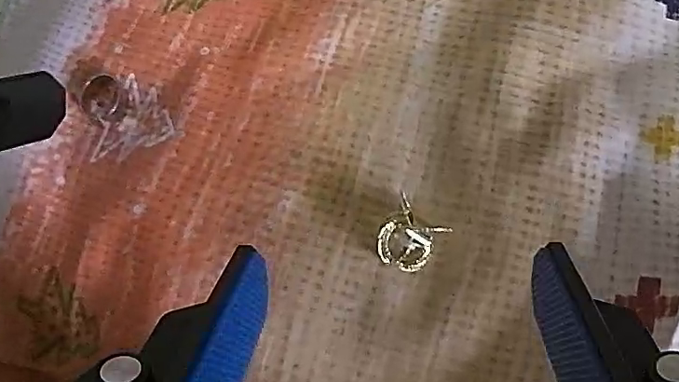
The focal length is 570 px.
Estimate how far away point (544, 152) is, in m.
0.182
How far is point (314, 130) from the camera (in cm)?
19.4
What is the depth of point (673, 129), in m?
0.179
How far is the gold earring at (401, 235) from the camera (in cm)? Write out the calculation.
Physical size ≈ 1.8 cm
Edges: (383, 223), (430, 255)
Size in pixels = sqrt((430 - 383)^2 + (255 - 223)^2) = 57 px
Depth = focal length * physical size / size in pixels = 570 * 1.8 / 57 = 18.0 cm
